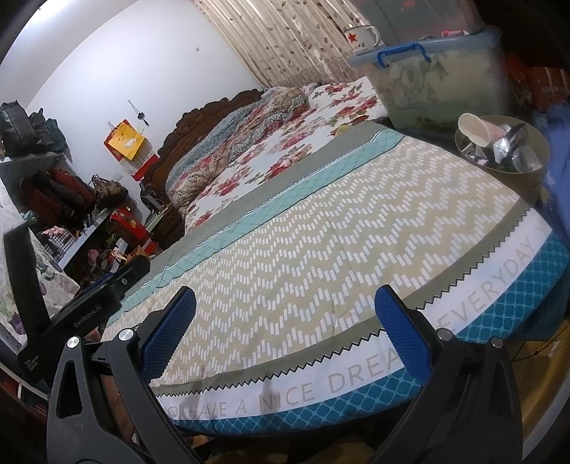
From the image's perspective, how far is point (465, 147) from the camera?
0.272 meters

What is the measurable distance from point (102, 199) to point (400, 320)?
2.397 metres

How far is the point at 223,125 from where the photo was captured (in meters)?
2.022

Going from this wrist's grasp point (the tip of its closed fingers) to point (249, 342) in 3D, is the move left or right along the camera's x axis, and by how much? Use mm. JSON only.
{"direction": "left", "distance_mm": 45}

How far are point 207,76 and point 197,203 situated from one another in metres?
1.748

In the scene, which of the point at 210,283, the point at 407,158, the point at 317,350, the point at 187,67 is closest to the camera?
the point at 317,350

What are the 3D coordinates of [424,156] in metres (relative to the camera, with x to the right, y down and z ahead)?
(0.237, -0.124, 0.303)

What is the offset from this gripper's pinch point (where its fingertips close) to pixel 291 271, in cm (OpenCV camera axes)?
(0.8, 2.0, 16.8)

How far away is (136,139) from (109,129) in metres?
0.398

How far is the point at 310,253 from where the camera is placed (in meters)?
0.301

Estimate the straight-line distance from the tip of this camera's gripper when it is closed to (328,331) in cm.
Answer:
11.1

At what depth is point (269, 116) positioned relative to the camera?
5.015ft

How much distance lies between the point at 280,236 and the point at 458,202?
0.281 metres

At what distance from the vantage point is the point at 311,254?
299mm

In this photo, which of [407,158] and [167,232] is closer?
[407,158]

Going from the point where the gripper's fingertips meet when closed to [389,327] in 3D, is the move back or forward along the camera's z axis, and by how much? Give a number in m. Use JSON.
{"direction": "back", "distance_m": 0.039}

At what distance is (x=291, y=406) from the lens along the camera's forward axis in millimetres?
161

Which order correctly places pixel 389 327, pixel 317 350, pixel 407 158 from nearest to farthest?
pixel 389 327 < pixel 317 350 < pixel 407 158

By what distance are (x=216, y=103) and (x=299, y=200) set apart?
90.43 inches

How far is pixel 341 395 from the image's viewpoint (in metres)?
0.149

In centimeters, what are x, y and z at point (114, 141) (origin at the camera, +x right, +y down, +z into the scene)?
(-185.2, -95.4, 170.5)

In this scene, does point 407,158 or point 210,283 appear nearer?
point 407,158

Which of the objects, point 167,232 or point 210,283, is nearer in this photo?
point 210,283

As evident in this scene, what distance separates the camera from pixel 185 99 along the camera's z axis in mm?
1958

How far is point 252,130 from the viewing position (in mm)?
1559

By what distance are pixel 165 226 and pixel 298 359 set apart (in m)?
2.056

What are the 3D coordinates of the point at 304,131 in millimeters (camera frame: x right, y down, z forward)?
(104, -513, 1070)
